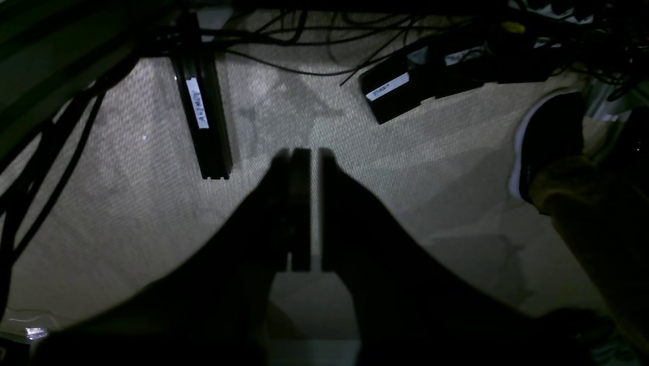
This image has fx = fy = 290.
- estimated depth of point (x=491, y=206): 59.7cm
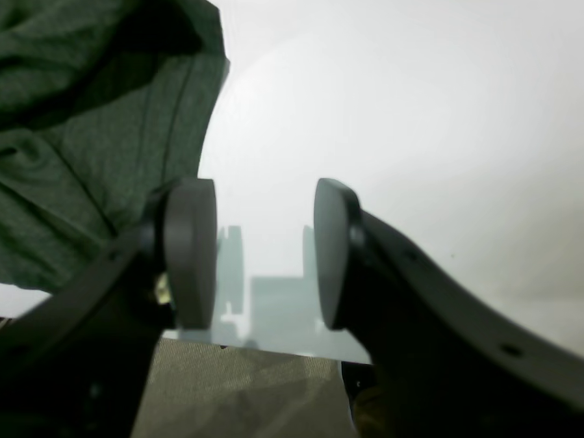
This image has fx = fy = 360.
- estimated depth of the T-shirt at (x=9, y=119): 17.2cm
